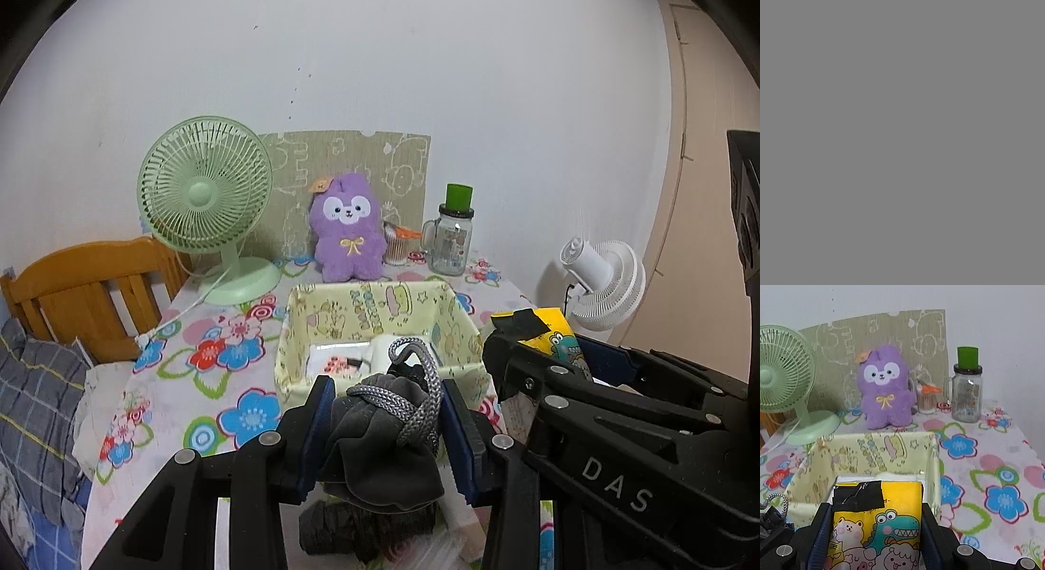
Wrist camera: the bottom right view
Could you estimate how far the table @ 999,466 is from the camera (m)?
around 0.393 metres

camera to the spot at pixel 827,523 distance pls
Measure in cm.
around 9.2 centimetres

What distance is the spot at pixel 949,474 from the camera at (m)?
around 0.387 metres

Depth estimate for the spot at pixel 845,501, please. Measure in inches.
around 4.2 inches

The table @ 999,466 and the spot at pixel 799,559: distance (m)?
around 0.404 metres

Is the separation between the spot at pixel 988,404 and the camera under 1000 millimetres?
yes

